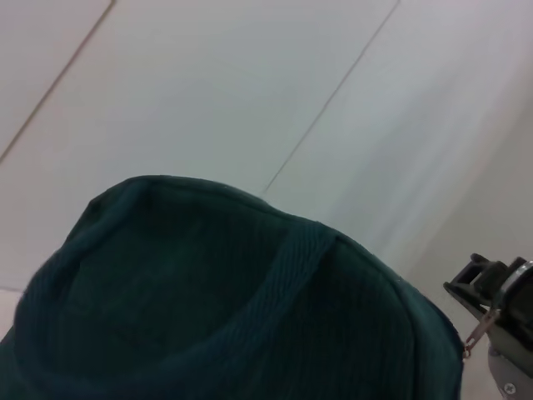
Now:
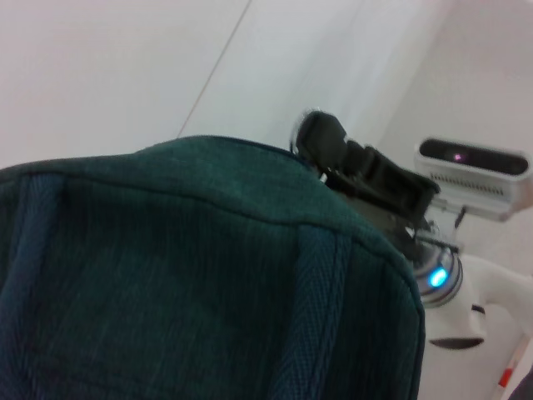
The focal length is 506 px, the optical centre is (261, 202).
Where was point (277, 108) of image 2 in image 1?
[365, 165]
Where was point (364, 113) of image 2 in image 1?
[448, 175]
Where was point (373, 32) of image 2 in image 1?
[468, 98]
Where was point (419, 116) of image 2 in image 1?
[505, 183]
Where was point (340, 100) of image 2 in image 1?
[426, 161]
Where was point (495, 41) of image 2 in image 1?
out of view
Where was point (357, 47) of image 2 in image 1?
[451, 112]
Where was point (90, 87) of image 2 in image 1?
[203, 137]
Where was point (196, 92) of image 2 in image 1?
[293, 146]
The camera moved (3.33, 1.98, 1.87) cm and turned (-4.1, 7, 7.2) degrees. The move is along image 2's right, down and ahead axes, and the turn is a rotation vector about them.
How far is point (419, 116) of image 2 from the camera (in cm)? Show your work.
Same point in image 1: (505, 183)
Lens distortion: small
Without the rotation = (505, 183) rotated by (4.1, -7, -7.2) degrees = (428, 123)
Parallax in x = 428 - 419 = 9 px, too small to triangulate
Depth by eye ~ 170.1 cm
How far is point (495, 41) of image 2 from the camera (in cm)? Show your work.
Same point in image 1: out of view, so can't triangulate
Depth by eye ~ 166.6 cm
